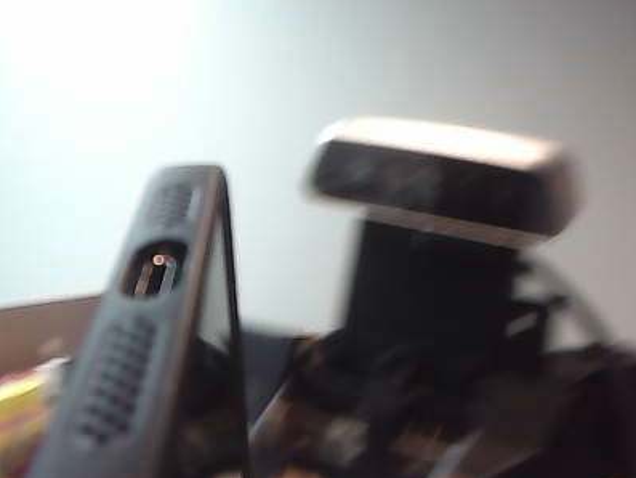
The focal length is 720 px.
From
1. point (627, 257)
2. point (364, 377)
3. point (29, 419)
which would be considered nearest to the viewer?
point (364, 377)

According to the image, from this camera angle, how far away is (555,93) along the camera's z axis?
177.5 cm

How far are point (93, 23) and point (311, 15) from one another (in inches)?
29.37

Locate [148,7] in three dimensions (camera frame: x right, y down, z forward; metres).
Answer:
(-0.509, -0.694, 2.160)

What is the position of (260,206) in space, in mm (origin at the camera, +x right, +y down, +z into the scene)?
(-163, -93, 2049)

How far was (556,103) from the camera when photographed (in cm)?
177.5

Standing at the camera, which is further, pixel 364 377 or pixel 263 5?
pixel 263 5

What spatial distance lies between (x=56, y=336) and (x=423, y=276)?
3.849ft

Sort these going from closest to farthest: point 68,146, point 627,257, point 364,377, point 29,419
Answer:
point 364,377, point 29,419, point 627,257, point 68,146

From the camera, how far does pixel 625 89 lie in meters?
1.737

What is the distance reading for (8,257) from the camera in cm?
243.5

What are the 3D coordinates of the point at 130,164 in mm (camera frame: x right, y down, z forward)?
(-587, -234, 2244)

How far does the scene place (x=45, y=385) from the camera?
3.283ft

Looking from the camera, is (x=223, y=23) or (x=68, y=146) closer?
(x=223, y=23)

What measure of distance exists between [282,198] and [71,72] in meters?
0.852

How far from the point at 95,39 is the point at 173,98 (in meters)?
0.359

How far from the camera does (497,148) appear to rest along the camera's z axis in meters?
0.210

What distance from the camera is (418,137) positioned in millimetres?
215

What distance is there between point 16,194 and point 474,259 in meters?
2.419

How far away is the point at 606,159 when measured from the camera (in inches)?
69.05

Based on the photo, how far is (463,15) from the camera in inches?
71.90

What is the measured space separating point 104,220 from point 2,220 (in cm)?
41.6

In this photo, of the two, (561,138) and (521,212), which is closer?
(521,212)
